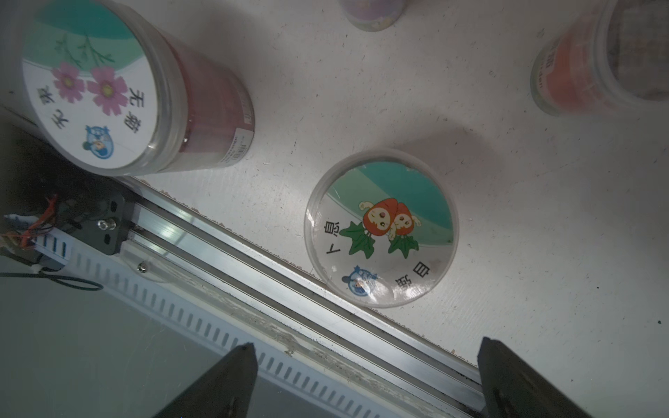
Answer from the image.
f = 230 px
Let me check the distance from the point at (453, 286) to the point at (238, 322). (Unit: centimetres) A rough figure will do.
22
Quick check: how far is the point at (289, 254) from the point at (374, 53)? (Unit: centimetres) A rough figure will do.
18
quick q: the point at (374, 53) farther from cam than the point at (289, 254)? Write 1 for yes and 0 for no.
0
When you look at this photo, can you tell me which of the two, the point at (578, 389) or the point at (575, 233), is positioned farther away from the camera that took it?
point at (578, 389)
depth from camera for the point at (474, 127)
(Unit: centimetres) A rough figure will do.
19
Distance between the point at (578, 389) and the point at (575, 233) please
(Unit: centimetres) A rough figure will do.
16
Tell me the distance from the viewpoint to the point at (238, 322). (Unit: centimetres) A rough figure will do.
24
The point at (453, 286) — depth? (Unit: centimetres) A rough figure will do.
22
